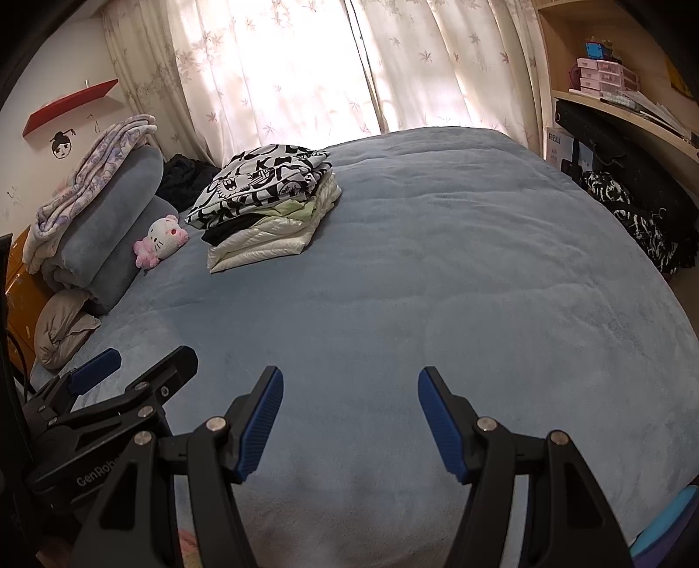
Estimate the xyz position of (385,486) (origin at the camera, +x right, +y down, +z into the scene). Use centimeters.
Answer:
(3.0, 16.0, 18.8)

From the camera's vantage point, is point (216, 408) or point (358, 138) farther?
point (358, 138)

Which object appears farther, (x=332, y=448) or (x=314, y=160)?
(x=314, y=160)

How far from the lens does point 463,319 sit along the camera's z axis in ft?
1.02

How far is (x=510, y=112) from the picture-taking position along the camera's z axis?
844 millimetres

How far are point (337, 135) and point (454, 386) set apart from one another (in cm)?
136.2

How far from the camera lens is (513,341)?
0.27 m

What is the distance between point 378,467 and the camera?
20.3cm

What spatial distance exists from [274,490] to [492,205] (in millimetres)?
614

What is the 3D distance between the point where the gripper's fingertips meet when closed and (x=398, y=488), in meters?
0.14

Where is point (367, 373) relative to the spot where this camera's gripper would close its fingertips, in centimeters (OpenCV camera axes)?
(1.8, 4.3, 15.9)

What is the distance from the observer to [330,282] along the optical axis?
1.404ft

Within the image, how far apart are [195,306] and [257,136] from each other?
3.896 feet

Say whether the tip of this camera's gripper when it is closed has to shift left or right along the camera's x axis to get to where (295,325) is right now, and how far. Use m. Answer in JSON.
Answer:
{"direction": "left", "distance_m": 0.080}

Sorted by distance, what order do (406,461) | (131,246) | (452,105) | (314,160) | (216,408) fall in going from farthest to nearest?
(452,105)
(131,246)
(314,160)
(216,408)
(406,461)

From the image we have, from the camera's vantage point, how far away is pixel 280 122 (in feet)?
3.79

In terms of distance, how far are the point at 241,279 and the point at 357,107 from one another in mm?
1126

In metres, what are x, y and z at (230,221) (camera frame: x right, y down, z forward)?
(-0.258, -0.172, 0.512)

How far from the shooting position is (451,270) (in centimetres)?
37.8

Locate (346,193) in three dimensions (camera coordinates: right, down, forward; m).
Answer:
(-0.011, -0.288, 0.672)

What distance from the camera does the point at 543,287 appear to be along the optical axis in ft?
0.99

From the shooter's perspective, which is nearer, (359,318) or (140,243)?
(359,318)

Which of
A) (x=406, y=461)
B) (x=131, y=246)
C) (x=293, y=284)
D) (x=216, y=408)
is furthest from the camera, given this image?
(x=131, y=246)

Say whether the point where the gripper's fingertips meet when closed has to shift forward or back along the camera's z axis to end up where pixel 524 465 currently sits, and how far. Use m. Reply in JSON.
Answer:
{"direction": "back", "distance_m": 0.070}

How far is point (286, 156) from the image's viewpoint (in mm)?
567

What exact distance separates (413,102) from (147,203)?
1308mm

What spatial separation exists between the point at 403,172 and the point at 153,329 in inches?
30.48
